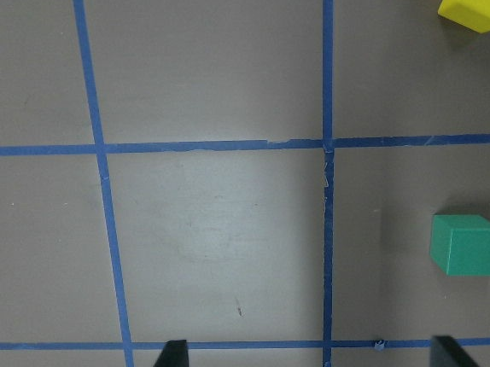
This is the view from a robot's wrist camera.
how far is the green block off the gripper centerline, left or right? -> Just about 16.9 centimeters right.
